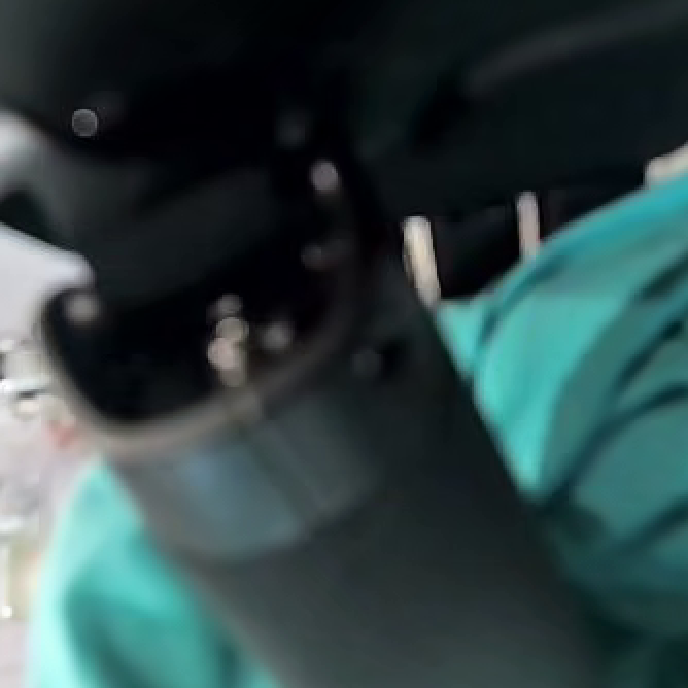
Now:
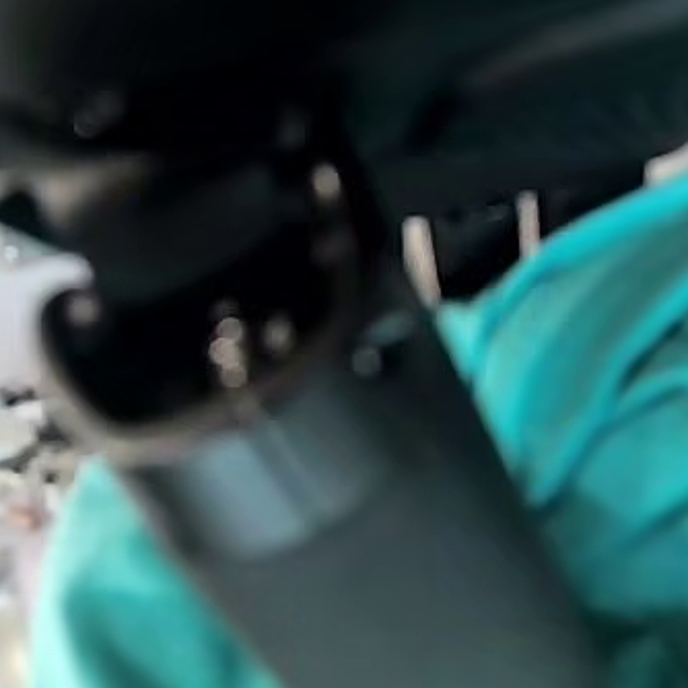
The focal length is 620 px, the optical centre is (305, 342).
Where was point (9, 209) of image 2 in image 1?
on the gripper
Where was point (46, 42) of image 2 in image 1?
on the gripper
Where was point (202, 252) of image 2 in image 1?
on the gripper
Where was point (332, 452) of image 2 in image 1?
moved
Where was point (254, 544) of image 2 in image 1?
moved
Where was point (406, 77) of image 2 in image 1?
on the gripper
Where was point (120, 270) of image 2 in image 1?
on the gripper
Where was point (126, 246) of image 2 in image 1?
on the gripper
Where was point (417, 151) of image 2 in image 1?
on the gripper
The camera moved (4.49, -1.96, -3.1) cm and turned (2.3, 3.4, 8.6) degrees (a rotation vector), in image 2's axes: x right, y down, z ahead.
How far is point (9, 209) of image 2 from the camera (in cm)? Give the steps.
Same point in image 1: it moves with the camera, so can't triangulate
Estimated depth ≈ 5.9 cm
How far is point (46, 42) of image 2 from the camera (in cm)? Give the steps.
Same point in image 1: it moves with the camera, so can't triangulate
Estimated depth ≈ 5.2 cm
